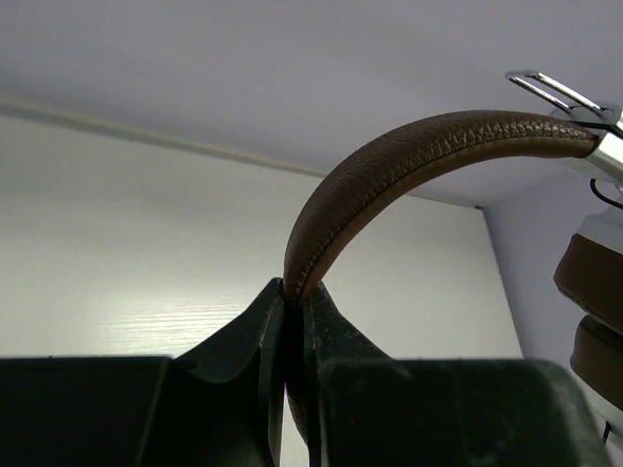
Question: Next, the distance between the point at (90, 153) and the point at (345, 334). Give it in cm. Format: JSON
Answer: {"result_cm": 51.8}

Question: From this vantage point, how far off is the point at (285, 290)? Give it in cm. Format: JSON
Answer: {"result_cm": 12.1}

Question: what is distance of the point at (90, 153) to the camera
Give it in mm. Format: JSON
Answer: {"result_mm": 510}

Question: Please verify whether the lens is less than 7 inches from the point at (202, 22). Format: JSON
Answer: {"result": false}

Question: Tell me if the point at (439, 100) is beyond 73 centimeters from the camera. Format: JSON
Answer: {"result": false}

